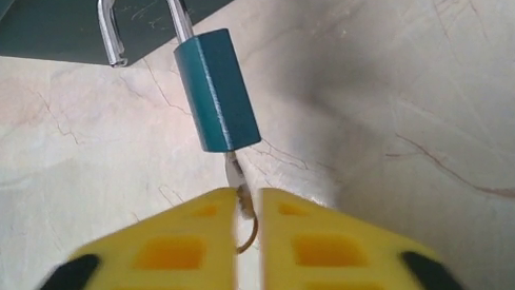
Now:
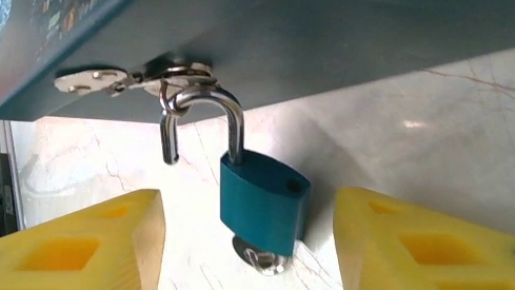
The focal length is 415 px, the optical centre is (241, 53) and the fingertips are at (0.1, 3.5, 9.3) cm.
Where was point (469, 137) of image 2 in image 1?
out of view
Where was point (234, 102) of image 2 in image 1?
out of view
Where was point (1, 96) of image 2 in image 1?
out of view
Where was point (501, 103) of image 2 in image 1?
out of view
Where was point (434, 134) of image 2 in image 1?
out of view
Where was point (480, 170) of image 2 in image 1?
[401, 9]
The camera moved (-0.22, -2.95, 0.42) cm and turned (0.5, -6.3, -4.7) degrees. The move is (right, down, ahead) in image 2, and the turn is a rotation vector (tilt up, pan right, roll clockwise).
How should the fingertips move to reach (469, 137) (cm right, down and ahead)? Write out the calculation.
In image 1: out of view, so can't triangulate
Estimated depth: about 8.6 cm
Right of the camera = (x - centre x) * depth / focal length = (469 - 241) * 8.6 / 415 = 4.7 cm
Down from the camera = (y - centre y) * depth / focal length = (137 - 53) * 8.6 / 415 = 1.7 cm
Offset = (right, down, depth) - fingertips = (4.7, 1.7, 8.6) - (0.1, 3.5, 9.3) = (4.6, -1.8, -0.7) cm
Is that point where the fingertips would close? maybe
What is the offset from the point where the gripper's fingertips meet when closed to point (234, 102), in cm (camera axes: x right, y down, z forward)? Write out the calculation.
In image 1: out of view, so can't triangulate
Estimated depth: about 9.8 cm
Right of the camera = (x - centre x) * depth / focal length = (234 - 241) * 9.8 / 415 = -0.2 cm
Down from the camera = (y - centre y) * depth / focal length = (102 - 53) * 9.8 / 415 = 1.2 cm
Offset = (right, down, depth) - fingertips = (-0.2, 1.2, 9.8) - (0.1, 3.5, 9.3) = (-0.3, -2.3, 0.5) cm
Is that point where the fingertips would close? no
